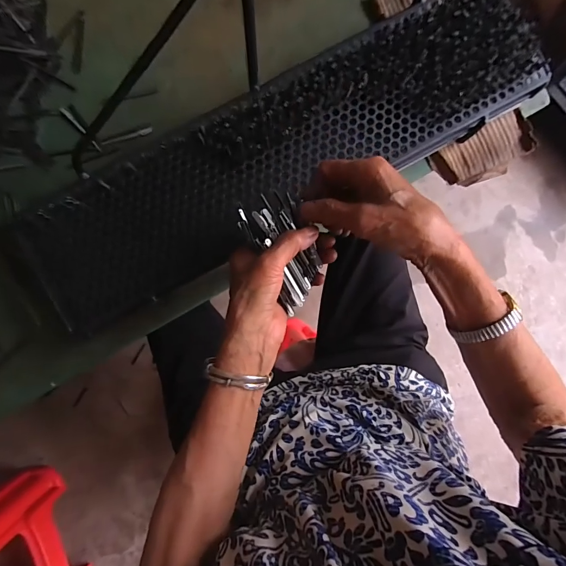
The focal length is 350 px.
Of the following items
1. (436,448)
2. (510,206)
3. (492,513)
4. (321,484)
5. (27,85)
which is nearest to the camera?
(492,513)

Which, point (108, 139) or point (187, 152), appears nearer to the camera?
point (187, 152)

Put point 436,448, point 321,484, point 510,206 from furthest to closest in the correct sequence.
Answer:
point 510,206, point 436,448, point 321,484

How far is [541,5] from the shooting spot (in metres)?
1.188

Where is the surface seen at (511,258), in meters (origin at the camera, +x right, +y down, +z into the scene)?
(0.720, -0.069, 1.107)

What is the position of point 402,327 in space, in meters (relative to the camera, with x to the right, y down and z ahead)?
(0.173, 0.067, 0.500)

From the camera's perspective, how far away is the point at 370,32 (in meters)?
0.416

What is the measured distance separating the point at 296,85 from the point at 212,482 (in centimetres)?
39.6

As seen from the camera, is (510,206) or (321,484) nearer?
(321,484)

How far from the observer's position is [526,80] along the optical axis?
1.360ft

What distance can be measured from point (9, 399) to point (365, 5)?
2.199ft

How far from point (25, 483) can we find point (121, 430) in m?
0.250

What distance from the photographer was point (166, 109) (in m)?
0.479

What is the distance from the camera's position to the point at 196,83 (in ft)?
1.561

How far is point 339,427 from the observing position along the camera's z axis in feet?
1.227

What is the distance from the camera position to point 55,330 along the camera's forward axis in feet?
1.377

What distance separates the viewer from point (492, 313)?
12.27 inches

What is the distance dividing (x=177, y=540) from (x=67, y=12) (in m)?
0.594

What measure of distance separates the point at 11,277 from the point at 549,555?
1.812 ft

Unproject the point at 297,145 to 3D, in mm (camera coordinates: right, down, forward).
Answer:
(17, -147, 403)

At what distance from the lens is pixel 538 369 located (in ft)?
1.062

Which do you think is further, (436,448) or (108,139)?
(108,139)

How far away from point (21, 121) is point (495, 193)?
47.39 inches
